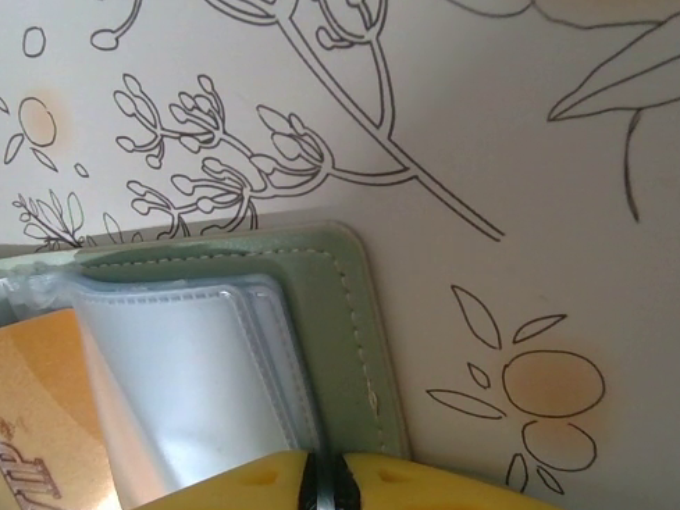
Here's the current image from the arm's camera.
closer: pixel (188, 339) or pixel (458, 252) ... pixel (458, 252)
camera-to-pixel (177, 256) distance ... 91 millimeters
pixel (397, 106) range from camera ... 67 millimeters
